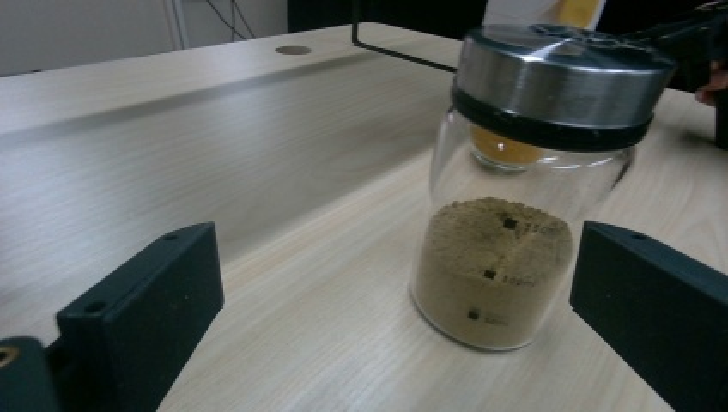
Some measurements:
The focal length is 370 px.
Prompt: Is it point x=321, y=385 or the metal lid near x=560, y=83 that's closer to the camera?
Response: the metal lid near x=560, y=83

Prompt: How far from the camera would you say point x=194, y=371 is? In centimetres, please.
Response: 16 centimetres

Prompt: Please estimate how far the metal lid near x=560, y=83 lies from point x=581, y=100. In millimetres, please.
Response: 8 millimetres

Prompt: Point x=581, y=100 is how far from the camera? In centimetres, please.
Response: 11 centimetres

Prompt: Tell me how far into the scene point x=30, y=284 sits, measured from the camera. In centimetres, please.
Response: 19 centimetres

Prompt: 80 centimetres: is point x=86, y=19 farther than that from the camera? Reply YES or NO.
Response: YES

